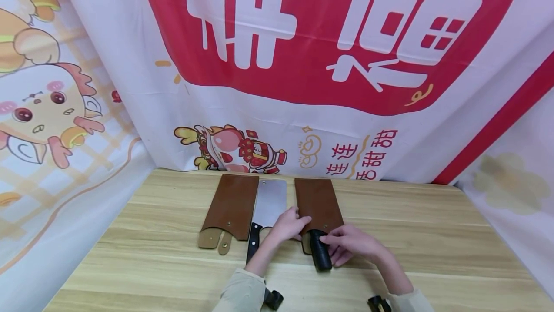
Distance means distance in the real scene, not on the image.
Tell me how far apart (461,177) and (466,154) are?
0.103m

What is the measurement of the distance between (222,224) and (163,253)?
143mm

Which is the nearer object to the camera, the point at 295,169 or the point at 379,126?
the point at 379,126

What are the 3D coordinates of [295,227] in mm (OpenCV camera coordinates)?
(39, 168, 444)

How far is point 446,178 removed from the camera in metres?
0.677

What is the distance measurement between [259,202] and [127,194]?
0.372 metres

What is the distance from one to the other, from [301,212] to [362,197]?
0.644 ft

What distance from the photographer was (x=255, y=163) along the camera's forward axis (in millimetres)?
693

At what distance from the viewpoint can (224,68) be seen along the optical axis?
458 mm

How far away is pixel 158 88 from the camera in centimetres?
52.1

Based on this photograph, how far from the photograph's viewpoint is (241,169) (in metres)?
0.695

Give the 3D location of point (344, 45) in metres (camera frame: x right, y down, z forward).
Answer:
(0.132, -0.242, 0.409)

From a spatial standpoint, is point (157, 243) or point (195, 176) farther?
point (195, 176)

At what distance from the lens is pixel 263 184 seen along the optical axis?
2.162 ft

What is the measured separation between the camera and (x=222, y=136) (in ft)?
1.936

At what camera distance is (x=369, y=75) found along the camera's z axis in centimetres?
43.9

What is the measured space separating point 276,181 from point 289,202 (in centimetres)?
9.1

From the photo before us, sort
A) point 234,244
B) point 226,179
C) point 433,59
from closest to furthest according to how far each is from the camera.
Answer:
point 433,59, point 234,244, point 226,179

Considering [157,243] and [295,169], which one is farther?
[295,169]

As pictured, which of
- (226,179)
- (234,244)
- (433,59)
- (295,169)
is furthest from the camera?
(226,179)

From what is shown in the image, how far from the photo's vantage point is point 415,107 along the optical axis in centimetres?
50.0

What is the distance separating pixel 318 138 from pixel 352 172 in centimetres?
19.8

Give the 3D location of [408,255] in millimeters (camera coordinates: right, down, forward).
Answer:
(319, 269, 500)
